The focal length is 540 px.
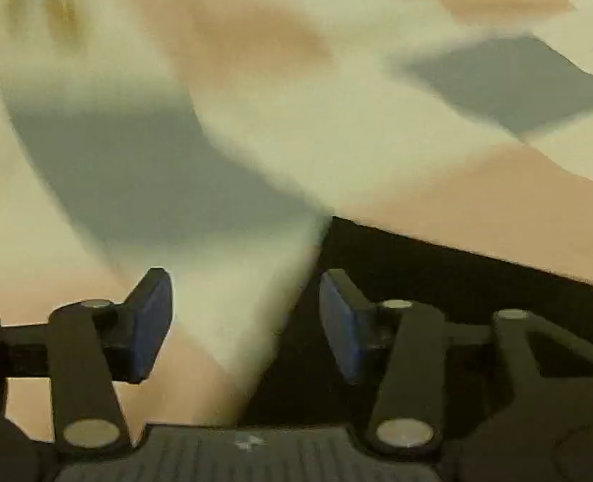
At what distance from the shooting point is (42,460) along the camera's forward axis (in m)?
0.058

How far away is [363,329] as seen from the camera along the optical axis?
108 mm

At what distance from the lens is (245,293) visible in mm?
260

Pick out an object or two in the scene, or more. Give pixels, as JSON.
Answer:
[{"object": "black trousers", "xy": [487, 304]}]

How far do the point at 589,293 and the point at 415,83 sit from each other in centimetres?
17.5

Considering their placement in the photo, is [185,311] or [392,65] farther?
[392,65]

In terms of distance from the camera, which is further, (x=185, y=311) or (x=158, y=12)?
(x=158, y=12)

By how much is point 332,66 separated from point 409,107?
60mm

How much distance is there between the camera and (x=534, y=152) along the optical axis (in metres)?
0.305

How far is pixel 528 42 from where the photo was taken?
0.359 meters

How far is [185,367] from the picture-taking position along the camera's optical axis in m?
0.235

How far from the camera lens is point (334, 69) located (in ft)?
1.121

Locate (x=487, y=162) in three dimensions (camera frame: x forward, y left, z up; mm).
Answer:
(301, -114, 43)

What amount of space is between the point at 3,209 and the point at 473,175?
0.258 meters

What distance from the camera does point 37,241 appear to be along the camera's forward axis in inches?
9.76

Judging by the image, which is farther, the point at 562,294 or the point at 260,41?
the point at 260,41

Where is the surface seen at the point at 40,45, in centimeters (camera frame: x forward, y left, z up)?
(26.9, 14.8, 11.0)

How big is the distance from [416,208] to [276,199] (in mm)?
77
